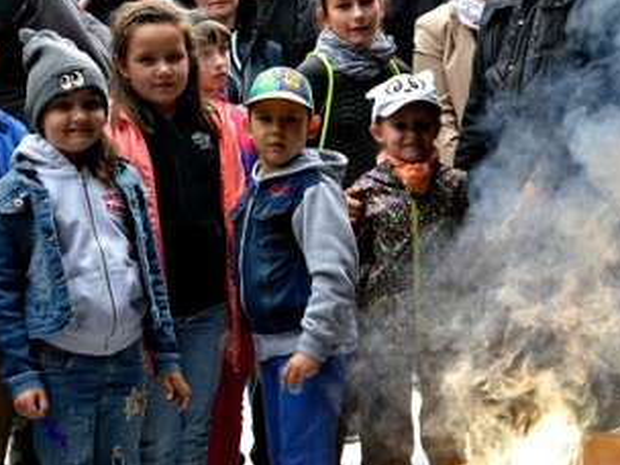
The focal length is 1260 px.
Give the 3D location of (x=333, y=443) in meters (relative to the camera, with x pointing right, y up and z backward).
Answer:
(0.06, -0.57, -3.43)

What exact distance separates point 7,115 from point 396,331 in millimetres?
1251

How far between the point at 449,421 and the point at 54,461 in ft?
3.58

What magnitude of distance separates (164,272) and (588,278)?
4.03 ft

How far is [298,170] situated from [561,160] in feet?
2.59

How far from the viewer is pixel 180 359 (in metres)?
3.34

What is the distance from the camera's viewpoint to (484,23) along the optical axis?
151 inches

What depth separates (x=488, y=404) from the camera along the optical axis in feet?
7.08

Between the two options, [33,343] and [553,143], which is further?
[553,143]

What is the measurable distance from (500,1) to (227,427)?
1525 millimetres

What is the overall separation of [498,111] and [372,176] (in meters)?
0.44

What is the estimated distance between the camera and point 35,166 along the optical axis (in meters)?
3.05

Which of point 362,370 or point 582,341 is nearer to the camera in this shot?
point 582,341

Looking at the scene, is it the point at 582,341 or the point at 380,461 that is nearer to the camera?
the point at 582,341

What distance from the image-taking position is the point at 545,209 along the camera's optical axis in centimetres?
360

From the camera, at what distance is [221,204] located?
3.54 meters

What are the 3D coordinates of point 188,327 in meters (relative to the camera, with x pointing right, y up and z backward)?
(-0.33, -0.26, -3.42)

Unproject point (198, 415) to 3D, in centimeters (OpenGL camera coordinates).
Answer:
(-30, -49, -342)

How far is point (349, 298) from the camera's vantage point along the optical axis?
3391 millimetres

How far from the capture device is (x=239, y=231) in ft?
11.5

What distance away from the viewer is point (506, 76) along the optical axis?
3.72 metres
